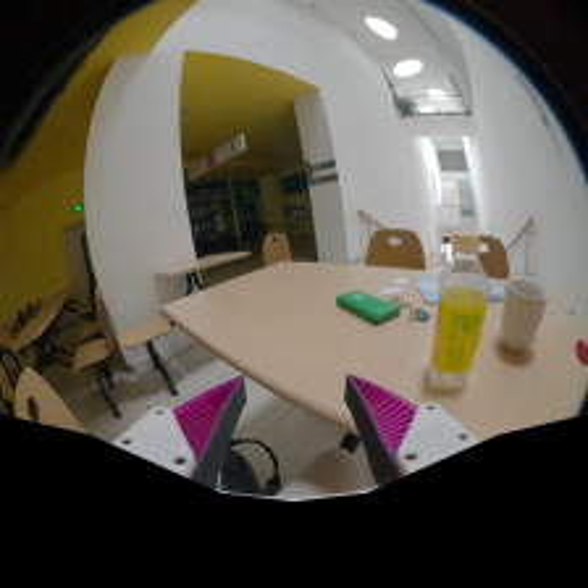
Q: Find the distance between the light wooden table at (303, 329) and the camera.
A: 0.42 m
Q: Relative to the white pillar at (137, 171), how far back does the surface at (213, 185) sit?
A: 5.37 m
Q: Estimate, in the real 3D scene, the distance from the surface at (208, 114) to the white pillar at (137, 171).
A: 2.79 m
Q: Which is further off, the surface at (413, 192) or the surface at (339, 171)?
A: The surface at (413, 192)
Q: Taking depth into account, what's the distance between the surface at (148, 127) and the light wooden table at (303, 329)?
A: 2.04 m
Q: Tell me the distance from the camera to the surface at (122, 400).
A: 1.22 m
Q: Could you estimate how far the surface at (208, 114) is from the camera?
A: 2.91 m
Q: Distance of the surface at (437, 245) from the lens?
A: 6.28 m
